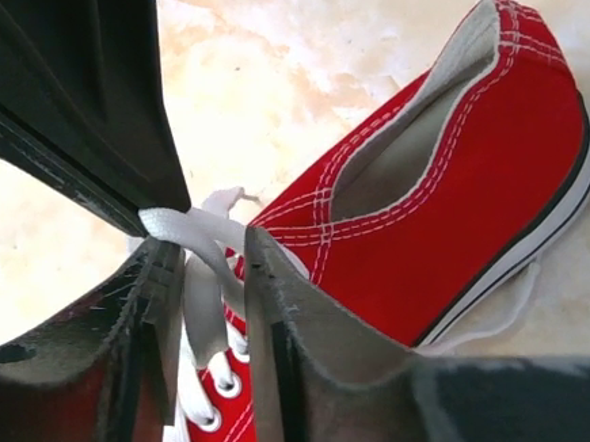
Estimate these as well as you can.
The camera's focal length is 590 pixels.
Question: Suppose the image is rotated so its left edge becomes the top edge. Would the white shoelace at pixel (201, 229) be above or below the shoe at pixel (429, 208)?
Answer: Above

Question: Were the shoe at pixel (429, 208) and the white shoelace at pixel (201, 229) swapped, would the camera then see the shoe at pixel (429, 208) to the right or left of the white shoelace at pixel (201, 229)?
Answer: Left

